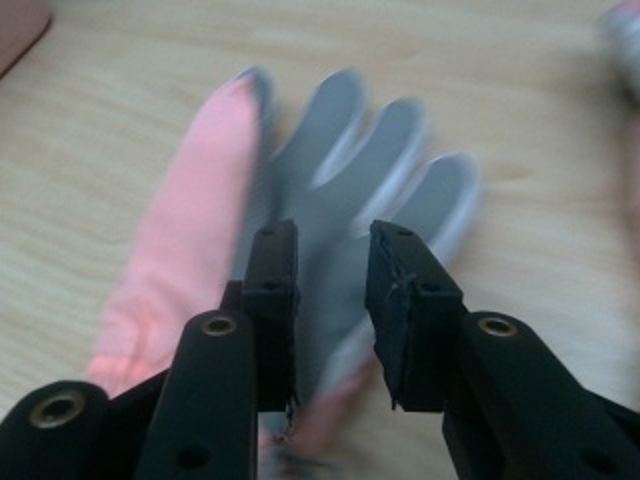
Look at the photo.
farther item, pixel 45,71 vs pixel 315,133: pixel 45,71
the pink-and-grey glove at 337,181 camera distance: 0.17 metres
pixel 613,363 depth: 0.16 metres
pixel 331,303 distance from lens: 0.14 metres
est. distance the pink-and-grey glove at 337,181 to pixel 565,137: 0.11 metres
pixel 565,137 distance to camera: 0.20 metres
